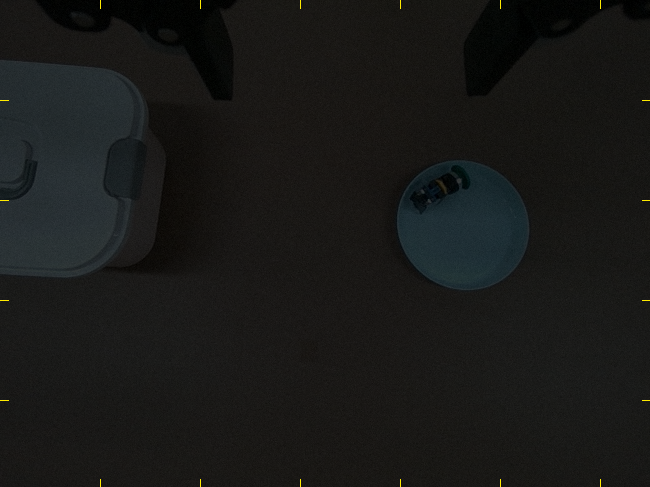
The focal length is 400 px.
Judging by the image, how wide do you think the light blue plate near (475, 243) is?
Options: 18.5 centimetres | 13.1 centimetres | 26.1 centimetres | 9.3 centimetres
18.5 centimetres
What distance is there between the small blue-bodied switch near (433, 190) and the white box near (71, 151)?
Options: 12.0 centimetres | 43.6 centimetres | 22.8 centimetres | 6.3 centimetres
43.6 centimetres
